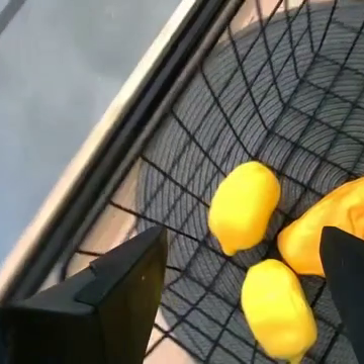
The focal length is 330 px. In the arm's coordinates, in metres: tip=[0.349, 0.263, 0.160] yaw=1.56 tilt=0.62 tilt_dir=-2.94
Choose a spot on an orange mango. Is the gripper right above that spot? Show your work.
Orange mango: at (360, 218)
Spot straight below the gripper: (263, 258)
Error right in the picture ≈ 0.067 m
Error up in the picture ≈ 0.023 m
Picture right, in the arm's axes = (cos(yaw), sin(yaw)) = (cos(1.56), sin(1.56)) = (0.011, 1.000)
Picture up, in the arm's axes = (-sin(yaw), cos(yaw)) = (-1.000, 0.011)
Move = error right × picture right + error up × picture up = 0.067 × (0.011, 1.000) + 0.023 × (-1.000, 0.011) = (-0.022, 0.067) m
Target = tip + move = (0.349, 0.263) + (-0.022, 0.067) = (0.327, 0.330) m
Length of the move = √((-0.022)² + 0.067²) = 0.071 m
Lined up (within 0.02 m)? 0.071 ≥ 0.02, so no
